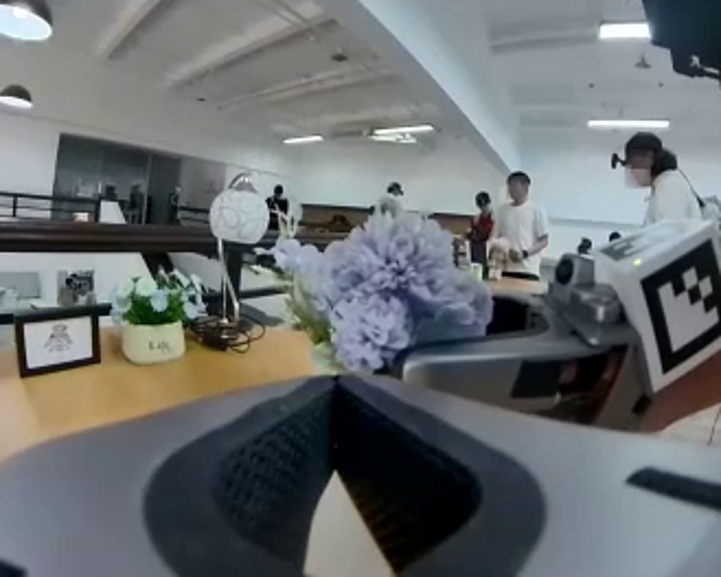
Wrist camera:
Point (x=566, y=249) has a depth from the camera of 5.124 m.
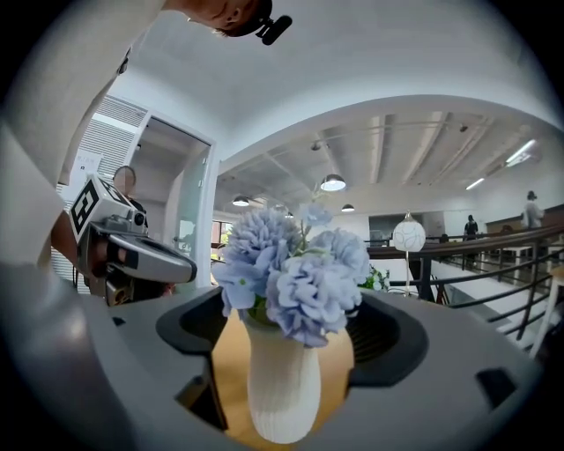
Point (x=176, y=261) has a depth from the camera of 0.112 m.
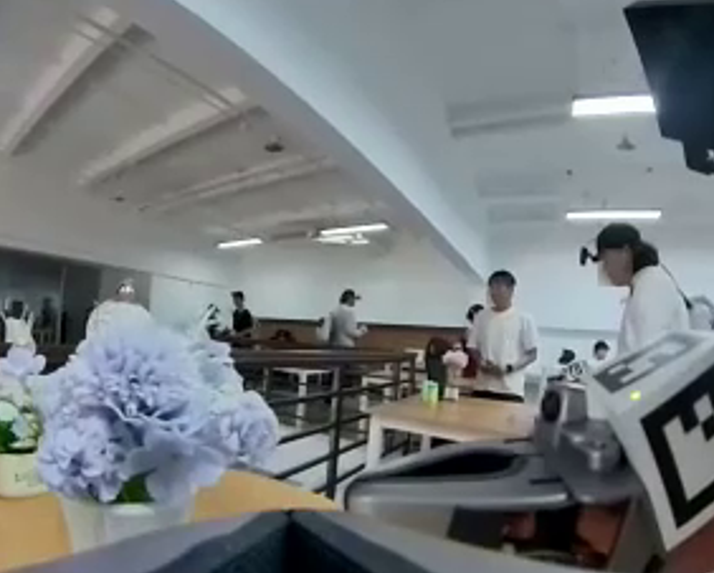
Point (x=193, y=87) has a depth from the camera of 3.352 m.
